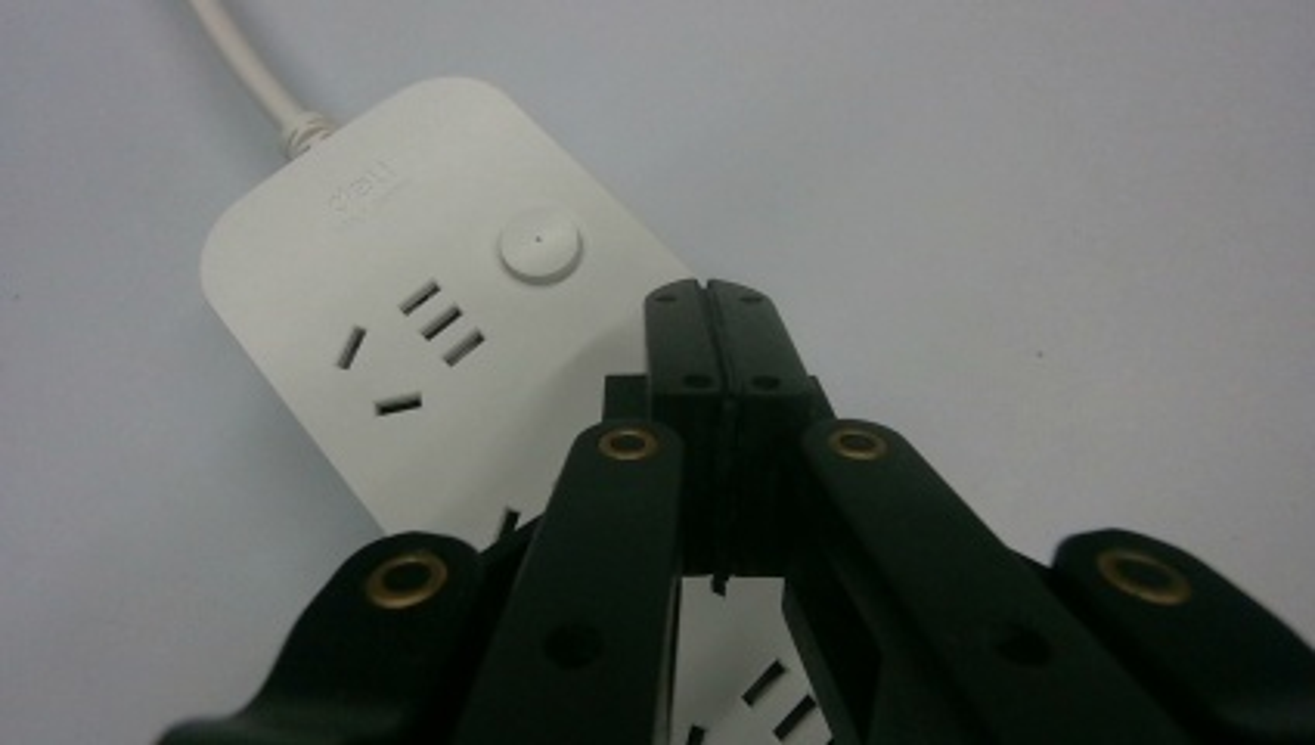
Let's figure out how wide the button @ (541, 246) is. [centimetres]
approximately 1.4 cm
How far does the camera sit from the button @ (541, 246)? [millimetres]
approximately 119 mm
